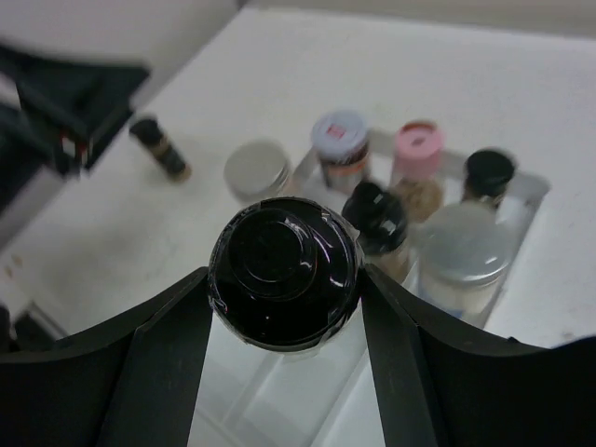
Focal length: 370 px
The width across the small black-capped bottle at x=158, y=146 works out to 32 mm.
Judging from the image, the small black-capped bottle at x=158, y=146 is about 107 mm long.
The distance from the camera to the small black-capped bottle at x=158, y=146 is 495 mm.
